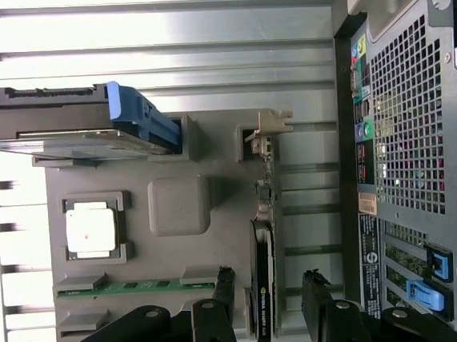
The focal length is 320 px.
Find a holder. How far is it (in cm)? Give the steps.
Position in the image: (179, 203)
Edges: (148, 208), (209, 204)
Size in the image = sqrt((209 - 148)^2 + (208 - 204)^2) = 61 px
Actual size: about 3.0 cm
Depth = focal length * actual size / size in the image = 320 * 3.0 / 61 = 15.7 cm
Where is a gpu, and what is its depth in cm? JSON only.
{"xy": [262, 288], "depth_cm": 22.3}
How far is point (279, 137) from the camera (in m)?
0.30
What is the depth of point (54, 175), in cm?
28.9
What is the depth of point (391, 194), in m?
0.22
